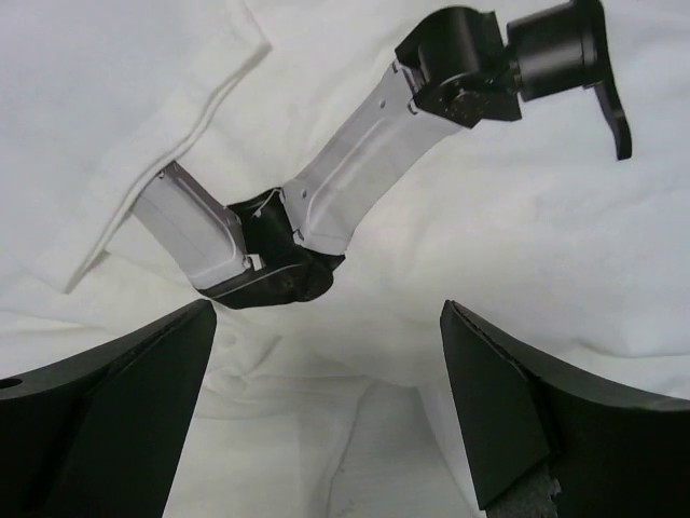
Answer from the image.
**From this vantage point, how far off is pixel (360, 397)? Roughly is fine.**
Close to 235 mm.

**In terms of depth, which comes first from the camera: pixel (38, 55) or pixel (72, 448)?**
The nearer one is pixel (72, 448).

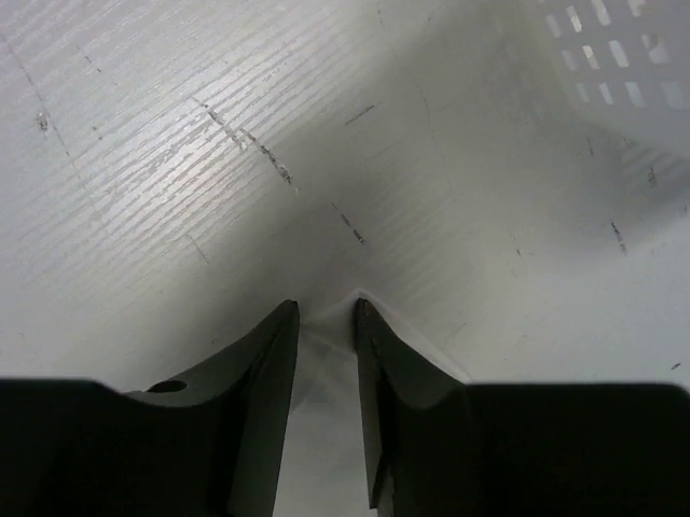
**From this vantage point, how far off is pixel (105, 372)? Roughly is fine.**
Close to 145 mm.

